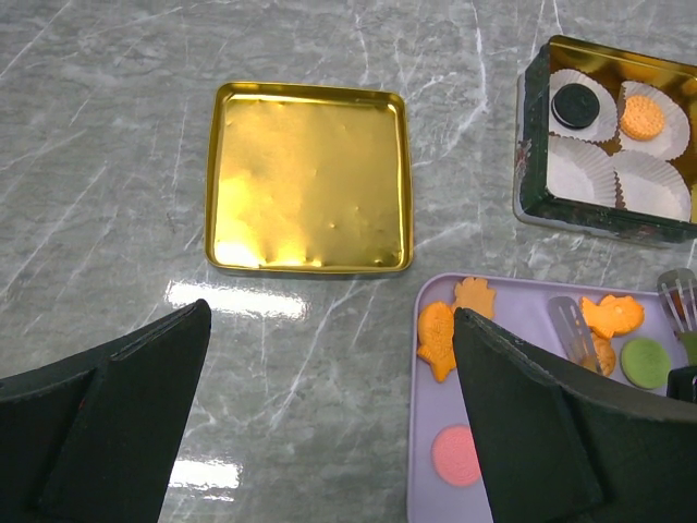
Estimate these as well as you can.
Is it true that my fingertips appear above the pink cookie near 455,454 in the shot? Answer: Yes
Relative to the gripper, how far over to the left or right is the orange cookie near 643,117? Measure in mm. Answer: Right by 301 mm
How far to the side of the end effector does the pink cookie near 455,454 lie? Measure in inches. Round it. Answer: Right by 4 in
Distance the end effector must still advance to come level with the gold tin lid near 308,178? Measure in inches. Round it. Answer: About 9 in
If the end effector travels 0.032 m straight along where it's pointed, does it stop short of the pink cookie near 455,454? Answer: No
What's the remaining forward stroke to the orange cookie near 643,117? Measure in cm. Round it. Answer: About 31 cm
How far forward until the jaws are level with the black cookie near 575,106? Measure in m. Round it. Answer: About 0.31 m
